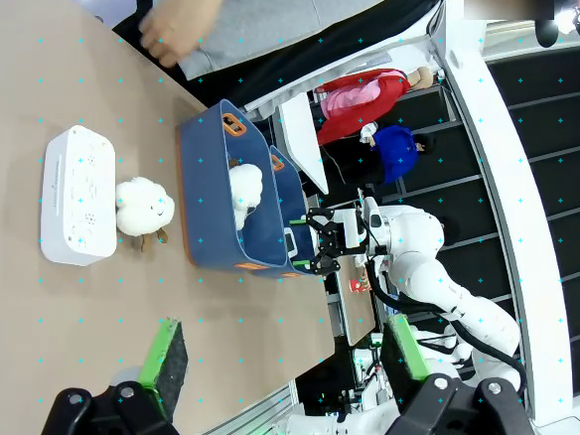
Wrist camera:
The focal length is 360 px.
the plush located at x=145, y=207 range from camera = 403 mm
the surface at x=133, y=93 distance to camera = 492 mm
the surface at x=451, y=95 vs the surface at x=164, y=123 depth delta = 4317 mm
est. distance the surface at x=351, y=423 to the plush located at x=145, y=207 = 862 mm
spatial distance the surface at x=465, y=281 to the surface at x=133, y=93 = 4782 mm
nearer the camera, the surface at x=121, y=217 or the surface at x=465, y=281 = the surface at x=121, y=217
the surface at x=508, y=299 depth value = 4038 mm
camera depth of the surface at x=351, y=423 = 909 mm
